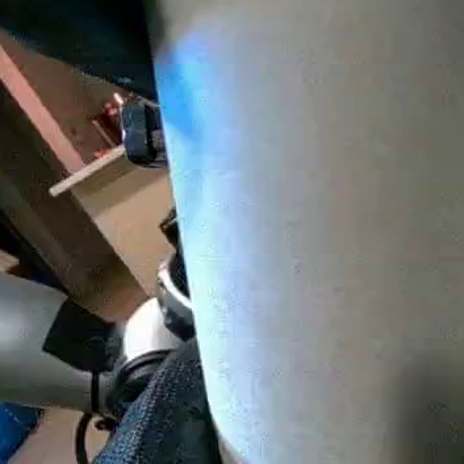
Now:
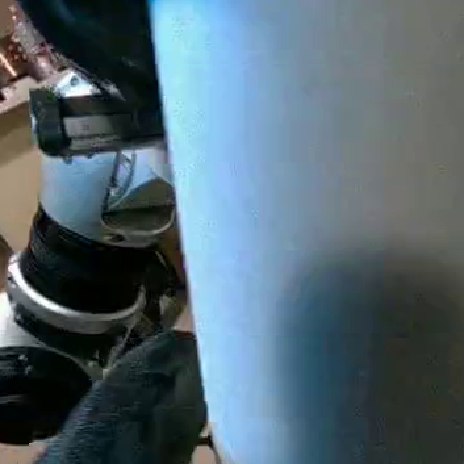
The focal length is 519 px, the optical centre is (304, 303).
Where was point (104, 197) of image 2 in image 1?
hidden
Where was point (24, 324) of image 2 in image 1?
[174, 327]
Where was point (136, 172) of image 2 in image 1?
hidden
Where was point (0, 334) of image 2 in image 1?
[153, 337]
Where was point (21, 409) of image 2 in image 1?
hidden
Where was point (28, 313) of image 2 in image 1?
[177, 317]
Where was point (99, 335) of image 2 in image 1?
hidden
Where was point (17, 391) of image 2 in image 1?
hidden
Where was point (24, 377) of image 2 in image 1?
hidden
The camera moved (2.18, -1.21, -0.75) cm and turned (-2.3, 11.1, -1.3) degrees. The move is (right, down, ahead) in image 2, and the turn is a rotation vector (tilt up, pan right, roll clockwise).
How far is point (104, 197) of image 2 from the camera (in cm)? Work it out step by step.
In image 1: hidden, so can't triangulate
Depth ≈ 25.0 cm
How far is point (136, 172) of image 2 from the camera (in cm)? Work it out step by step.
In image 1: hidden, so can't triangulate
Depth ≈ 24.4 cm
